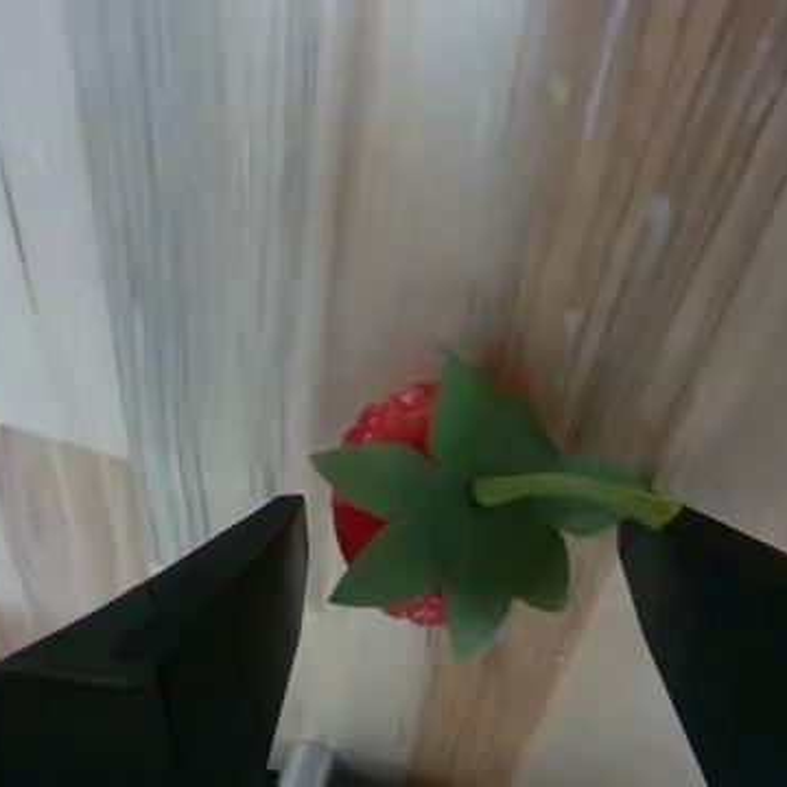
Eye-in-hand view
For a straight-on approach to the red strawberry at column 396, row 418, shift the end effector 10 millimeters to the left and 22 millimeters up.
